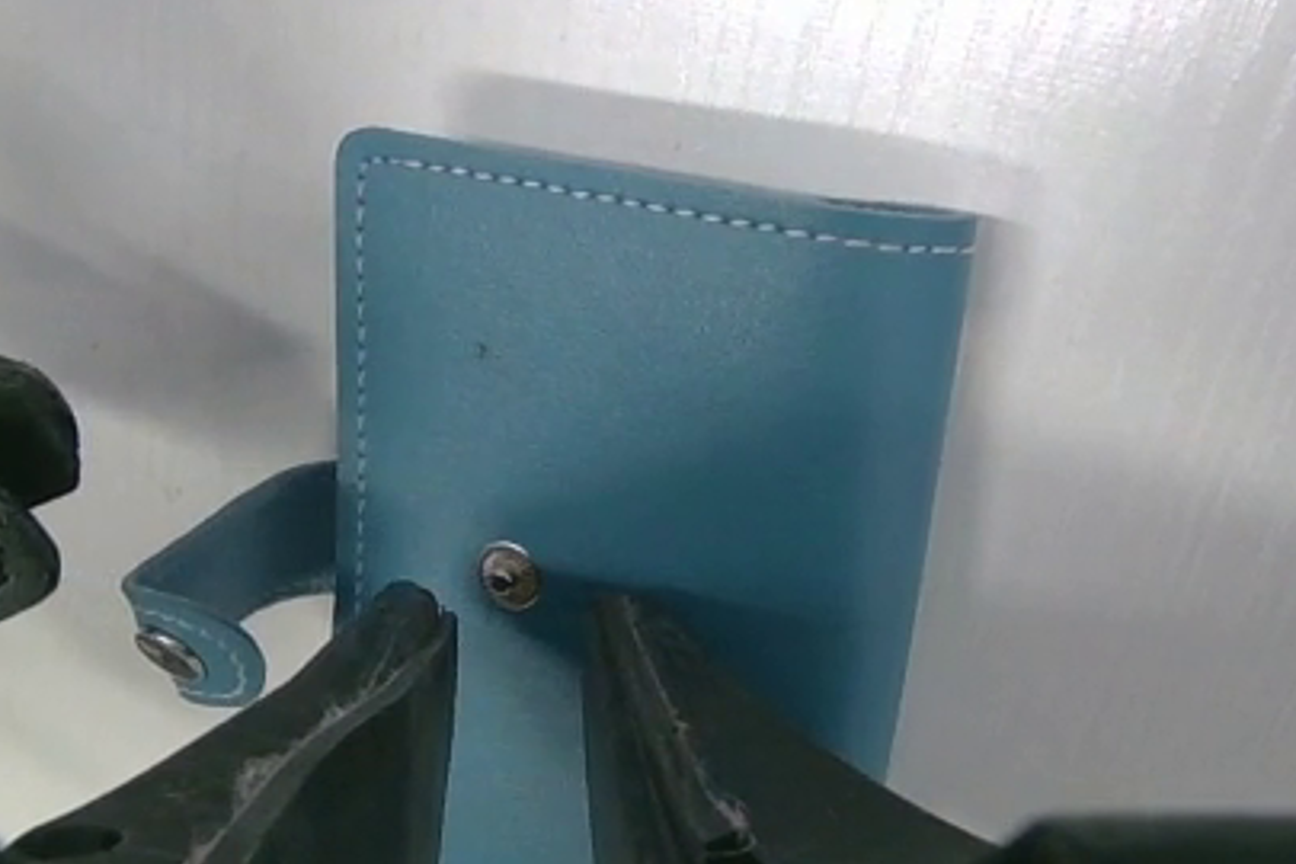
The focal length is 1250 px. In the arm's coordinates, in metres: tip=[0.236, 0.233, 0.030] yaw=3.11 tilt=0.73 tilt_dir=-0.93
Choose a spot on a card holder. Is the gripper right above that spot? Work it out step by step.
Card holder: pixel (644, 504)
Going straight down, the gripper lands at: (556, 591)
Offset right in the picture ≈ 0.011 m
Offset up in the picture ≈ 0.013 m
Picture right, in the arm's axes = (cos(yaw), sin(yaw)) = (cos(3.11), sin(3.11)) = (-1.000, 0.032)
Picture up, in the arm's axes = (-sin(yaw), cos(yaw)) = (-0.032, -1.000)
Move = offset right × picture right + offset up × picture up = 0.011 × (-1.000, 0.032) + 0.013 × (-0.032, -1.000) = (-0.011, -0.013) m
Goal = tip + move = (0.236, 0.233) + (-0.011, -0.013) = (0.225, 0.220) m
Length of the move = √((-0.011)² + (-0.013)²) = 0.017 m
Lined up (within 0.02 m)? 0.017 < 0.02, so yes
